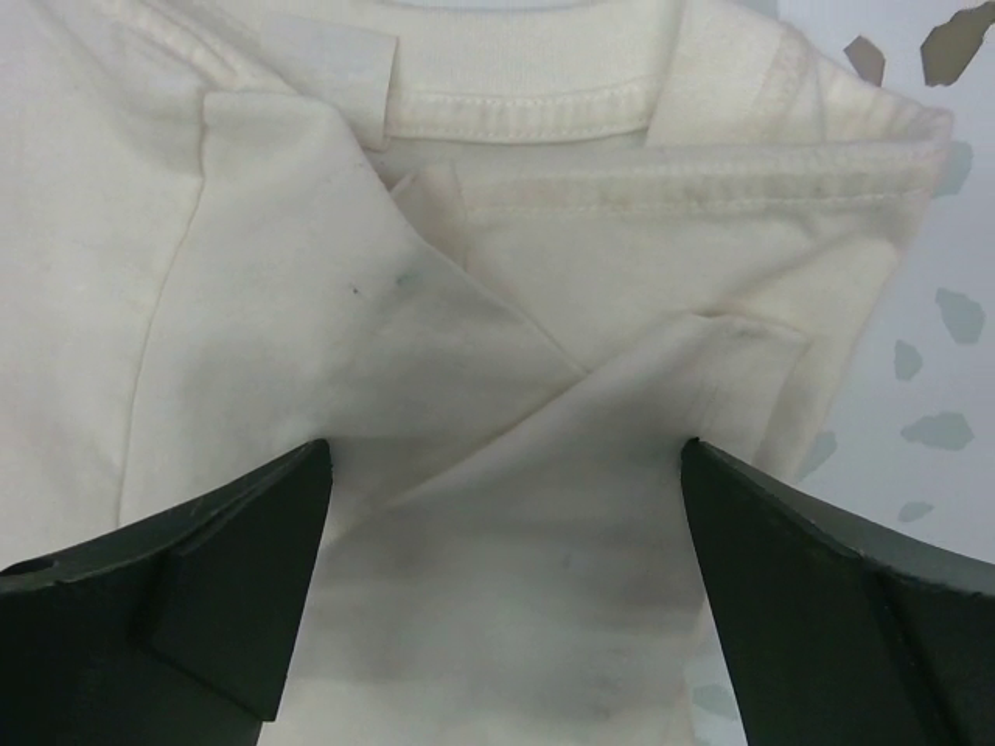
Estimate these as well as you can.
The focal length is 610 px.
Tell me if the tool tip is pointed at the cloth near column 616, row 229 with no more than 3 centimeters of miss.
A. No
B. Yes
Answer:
A. No
